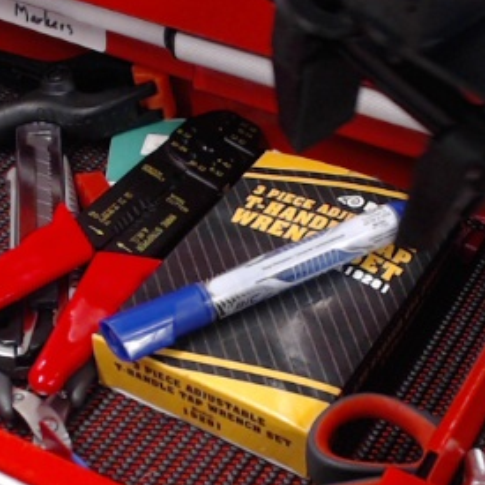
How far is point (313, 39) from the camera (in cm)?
29.9
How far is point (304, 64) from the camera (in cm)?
30.8
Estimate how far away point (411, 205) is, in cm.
30.0
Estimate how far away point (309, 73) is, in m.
0.313
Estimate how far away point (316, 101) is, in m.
0.327
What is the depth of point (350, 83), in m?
0.334
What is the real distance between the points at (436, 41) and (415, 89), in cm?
2.0
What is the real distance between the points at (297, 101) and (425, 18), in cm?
6.8
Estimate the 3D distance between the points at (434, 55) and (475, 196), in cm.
5.8
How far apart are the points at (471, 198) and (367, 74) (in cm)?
4.8
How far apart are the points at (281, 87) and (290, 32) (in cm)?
2.3
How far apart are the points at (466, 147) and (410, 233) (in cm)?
4.3
